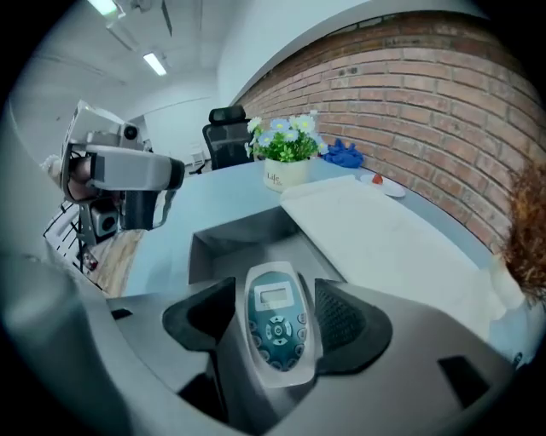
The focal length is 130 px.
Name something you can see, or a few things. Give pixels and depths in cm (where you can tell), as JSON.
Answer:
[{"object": "silver remote control", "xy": [275, 319]}, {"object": "grey open container", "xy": [243, 243], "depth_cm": 17.5}]

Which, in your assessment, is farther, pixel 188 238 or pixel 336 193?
pixel 188 238

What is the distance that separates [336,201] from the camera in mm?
148

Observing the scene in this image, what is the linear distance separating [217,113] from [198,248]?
139.0cm

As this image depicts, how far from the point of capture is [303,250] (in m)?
0.172

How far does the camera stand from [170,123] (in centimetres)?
266.8

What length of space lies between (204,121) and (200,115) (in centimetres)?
23.1

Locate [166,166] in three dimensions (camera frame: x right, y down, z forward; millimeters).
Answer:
(-73, -34, 69)

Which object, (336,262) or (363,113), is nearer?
(336,262)

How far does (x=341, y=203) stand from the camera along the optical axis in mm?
143

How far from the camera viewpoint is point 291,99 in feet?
2.452

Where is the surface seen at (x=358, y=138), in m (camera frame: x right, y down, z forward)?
(0.379, -0.357, 0.468)

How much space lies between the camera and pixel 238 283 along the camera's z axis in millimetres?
142

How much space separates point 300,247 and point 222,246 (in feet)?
0.355

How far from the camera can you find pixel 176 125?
279.8 cm

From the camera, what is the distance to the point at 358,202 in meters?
0.144

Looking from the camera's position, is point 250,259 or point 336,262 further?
point 250,259

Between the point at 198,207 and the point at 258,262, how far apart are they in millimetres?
236
